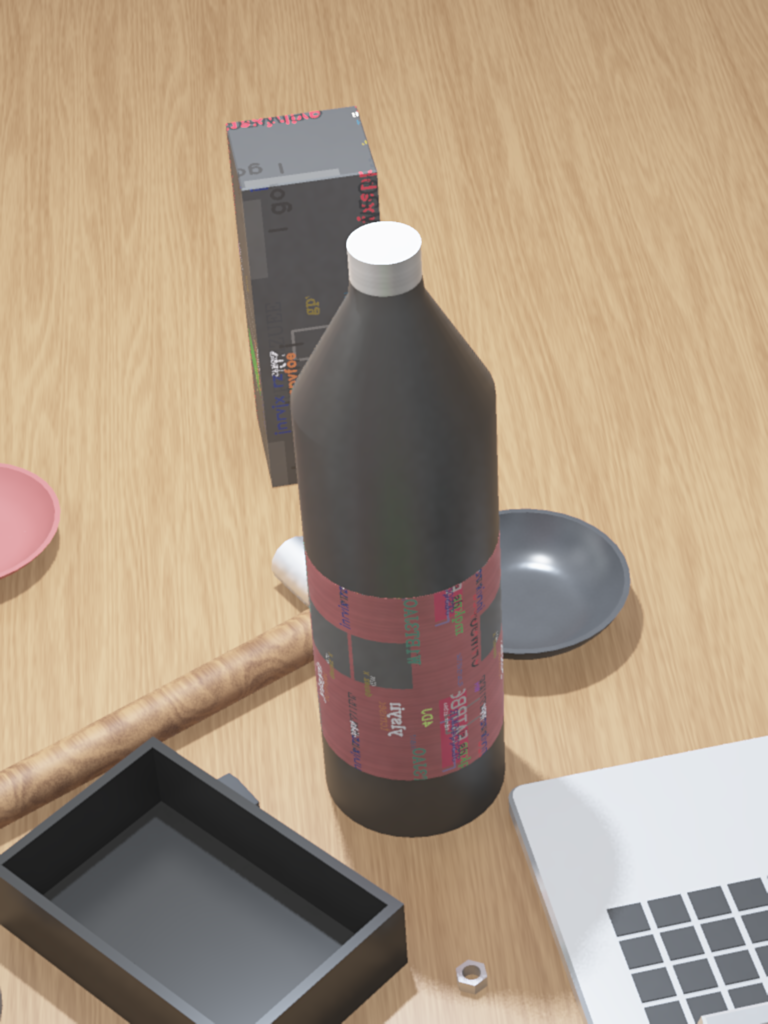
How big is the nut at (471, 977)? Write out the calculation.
Actual span ≈ 1.6 cm
Opposite edges: (467, 960), (475, 993)
Span in the image = √((475 − 467)² + (993 − 960)²) = 34 px
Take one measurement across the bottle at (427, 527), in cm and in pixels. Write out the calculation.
Actual span ≈ 8.5 cm
Opposite edges: (303, 535), (498, 523)
Span in the image = √((498 − 303)² + (535 − 523)²) = 195 px
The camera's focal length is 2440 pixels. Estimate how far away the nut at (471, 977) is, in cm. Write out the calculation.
Depth = focal length × actual span / span in the image = 2440 × 1.6 / 34 = 114.8 cm
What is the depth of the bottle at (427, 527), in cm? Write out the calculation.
Depth = focal length × actual span / span in the image = 2440 × 8.5 / 195 = 106.4 cm
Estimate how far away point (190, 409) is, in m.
1.417
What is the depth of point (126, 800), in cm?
115.9
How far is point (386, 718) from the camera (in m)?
1.108
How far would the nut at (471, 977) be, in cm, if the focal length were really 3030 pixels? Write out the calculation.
Depth = focal length × actual span / span in the image = 3030 × 1.6 / 34 = 142.6 cm
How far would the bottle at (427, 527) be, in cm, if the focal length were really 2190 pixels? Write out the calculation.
Depth = focal length × actual span / span in the image = 2190 × 8.5 / 195 = 95.5 cm
